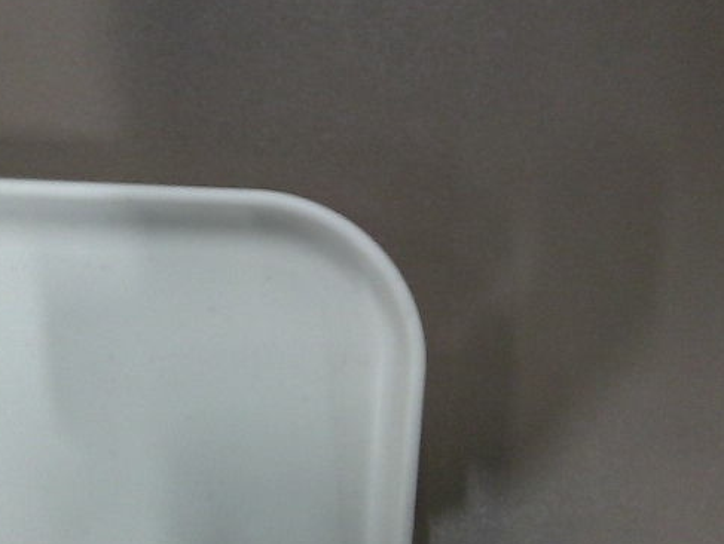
### depth from camera for the spot at column 94, row 318
Use cm. Leave out the unit.
14.7

### dist the spot at column 644, row 54 to the spot at column 472, row 234 in cm? Leave out the unit.
5.0

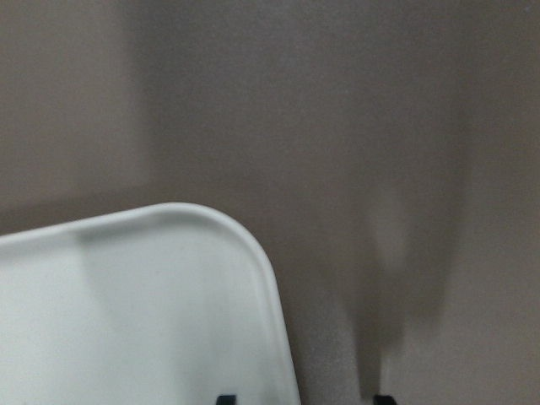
### depth from camera for the spot at column 517, row 319
Use cm. Leave out the unit.
15.4

### dist the spot at column 517, row 319 to the spot at column 430, row 331 in cm? Leave out the unit.
3.4

